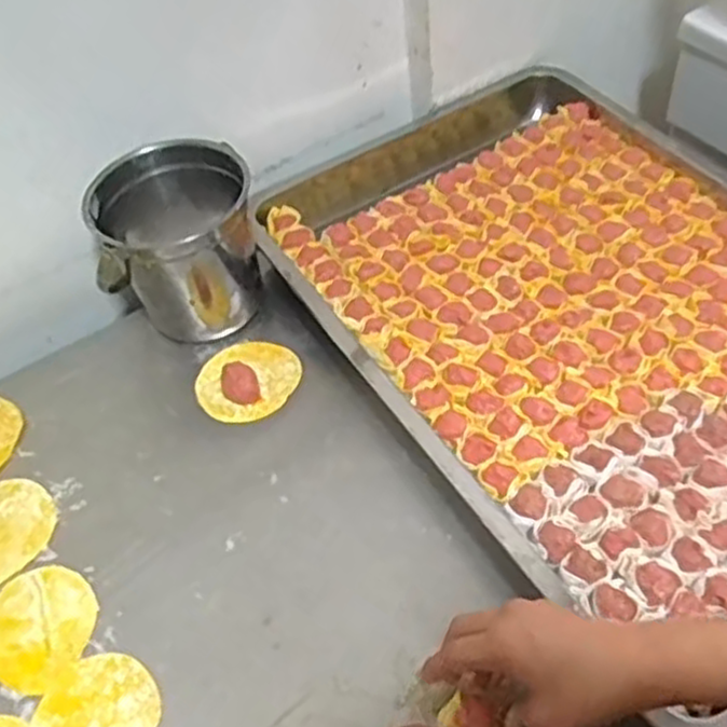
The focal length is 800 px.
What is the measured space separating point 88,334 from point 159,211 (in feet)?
0.462

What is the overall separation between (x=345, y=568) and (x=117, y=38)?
1.469ft

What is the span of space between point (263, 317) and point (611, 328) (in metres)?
0.299

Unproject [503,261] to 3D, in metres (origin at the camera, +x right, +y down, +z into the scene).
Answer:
(0.121, -0.088, 0.688)

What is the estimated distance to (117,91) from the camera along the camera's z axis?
658 millimetres

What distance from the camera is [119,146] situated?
680 millimetres

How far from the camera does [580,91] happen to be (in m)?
0.800

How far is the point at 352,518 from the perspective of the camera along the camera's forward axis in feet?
1.938

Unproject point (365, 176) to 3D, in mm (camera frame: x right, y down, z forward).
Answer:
(2, -195, 830)

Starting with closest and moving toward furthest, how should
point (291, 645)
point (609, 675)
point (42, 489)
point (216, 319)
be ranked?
1. point (609, 675)
2. point (291, 645)
3. point (42, 489)
4. point (216, 319)

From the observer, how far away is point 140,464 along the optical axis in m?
0.637

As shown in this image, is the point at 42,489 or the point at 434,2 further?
the point at 434,2

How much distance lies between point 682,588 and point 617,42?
2.058 ft

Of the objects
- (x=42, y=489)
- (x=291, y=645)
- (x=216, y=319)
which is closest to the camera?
(x=291, y=645)

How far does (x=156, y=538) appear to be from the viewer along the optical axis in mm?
593

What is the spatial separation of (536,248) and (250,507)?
32.7 centimetres

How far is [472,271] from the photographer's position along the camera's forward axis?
2.258 ft

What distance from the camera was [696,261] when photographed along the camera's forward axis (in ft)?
2.169

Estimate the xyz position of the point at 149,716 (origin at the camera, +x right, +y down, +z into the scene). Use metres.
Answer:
(-0.136, 0.225, 0.514)

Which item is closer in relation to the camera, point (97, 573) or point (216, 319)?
point (97, 573)

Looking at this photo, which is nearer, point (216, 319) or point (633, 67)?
point (216, 319)

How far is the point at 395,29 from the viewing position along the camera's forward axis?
760mm

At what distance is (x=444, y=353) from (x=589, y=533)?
0.184 m
